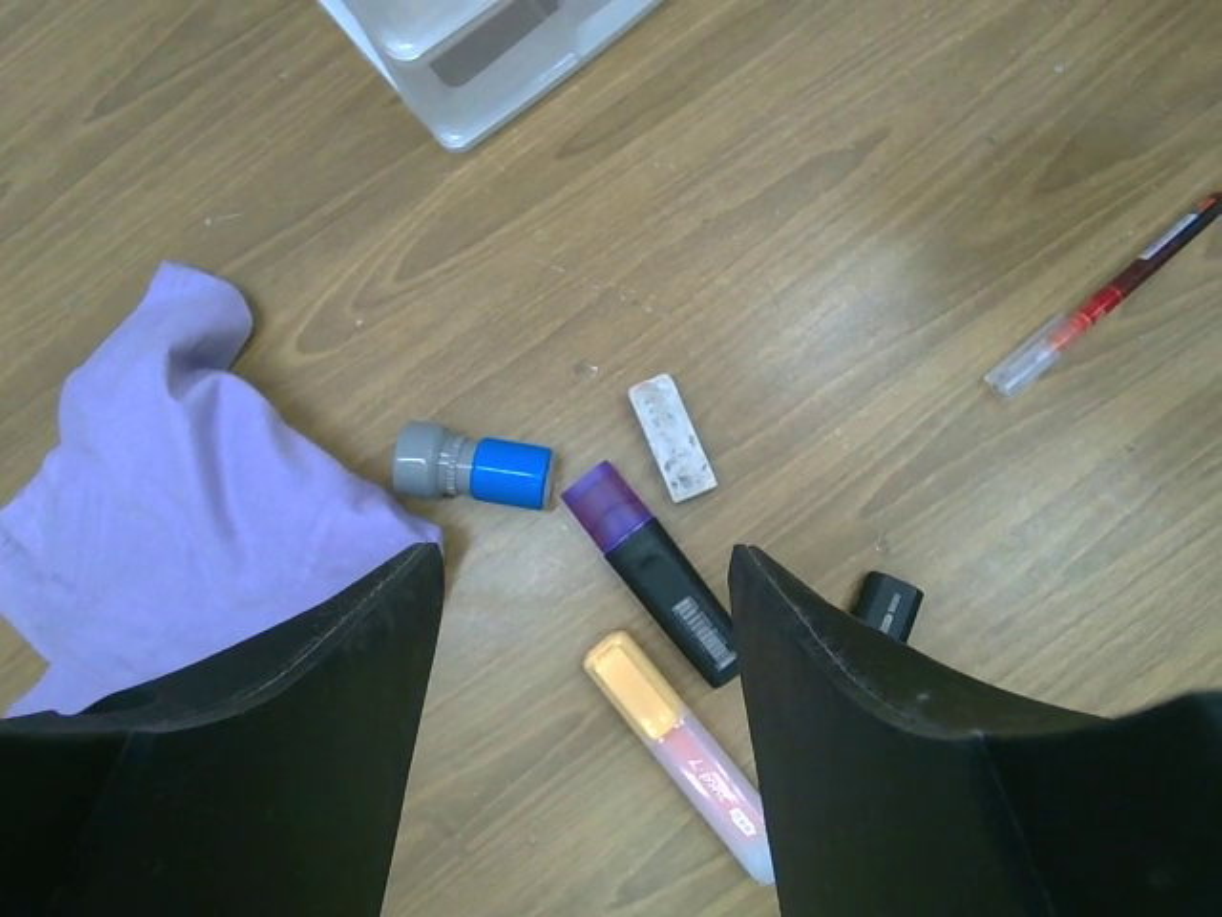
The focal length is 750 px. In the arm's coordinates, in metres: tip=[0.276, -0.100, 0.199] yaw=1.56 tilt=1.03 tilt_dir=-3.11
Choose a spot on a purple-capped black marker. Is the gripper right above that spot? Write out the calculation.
Purple-capped black marker: pixel (634, 543)
Spot straight below the gripper: (632, 574)
Gap right in the image: about 0.002 m
Gap up in the image: about 0.012 m
Image right, in the arm's axes = (cos(yaw), sin(yaw)) = (cos(1.56), sin(1.56)) = (0.011, 1.000)
Image up, in the arm's axes = (-sin(yaw), cos(yaw)) = (-1.000, 0.011)
Move = gap right * image right + gap up * image up = 0.002 * (0.011, 1.000) + 0.012 * (-1.000, 0.011) = (-0.012, 0.002) m
Target = tip + move = (0.276, -0.100) + (-0.012, 0.002) = (0.264, -0.098) m
Length of the move = sqrt((-0.012)^2 + 0.002^2) = 0.012 m
Lined up (within 0.02 m)? 0.012 < 0.02, so yes
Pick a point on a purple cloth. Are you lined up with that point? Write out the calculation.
Purple cloth: pixel (184, 524)
Spot straight below the gripper: (632, 574)
Gap right in the image: about -0.182 m
Gap up in the image: about 0.021 m
Image right, in the arm's axes = (cos(yaw), sin(yaw)) = (cos(1.56), sin(1.56)) = (0.011, 1.000)
Image up, in the arm's axes = (-sin(yaw), cos(yaw)) = (-1.000, 0.011)
Move = gap right * image right + gap up * image up = -0.182 * (0.011, 1.000) + 0.021 * (-1.000, 0.011) = (-0.023, -0.182) m
Target = tip + move = (0.276, -0.100) + (-0.023, -0.182) = (0.253, -0.282) m
Length of the move = sqrt((-0.023)^2 + (-0.182)^2) = 0.183 m
Lined up (within 0.02 m)? 0.183 >= 0.02, so no
